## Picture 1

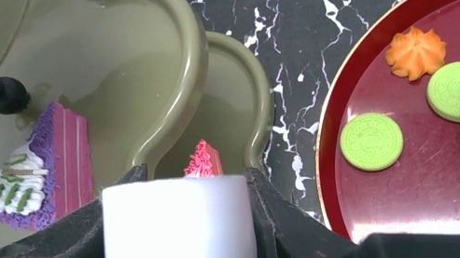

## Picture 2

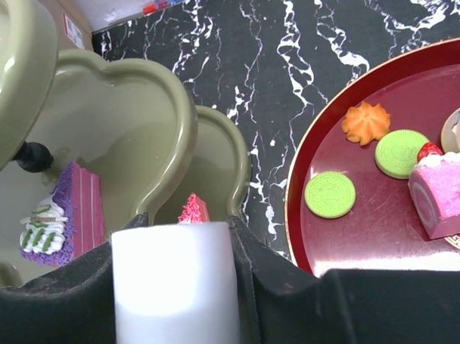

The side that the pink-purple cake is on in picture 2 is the left.
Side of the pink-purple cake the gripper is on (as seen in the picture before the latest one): right
